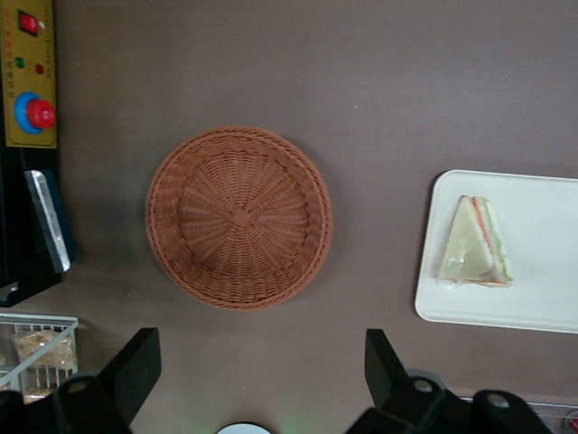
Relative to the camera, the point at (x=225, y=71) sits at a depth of 0.546 metres.
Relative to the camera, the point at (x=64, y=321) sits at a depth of 0.645 metres.
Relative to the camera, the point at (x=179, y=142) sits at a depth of 0.571 metres.
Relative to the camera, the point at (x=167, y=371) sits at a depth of 0.662 metres.
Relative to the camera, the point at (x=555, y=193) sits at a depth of 0.559 metres.
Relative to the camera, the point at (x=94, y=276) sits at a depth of 0.628 metres.
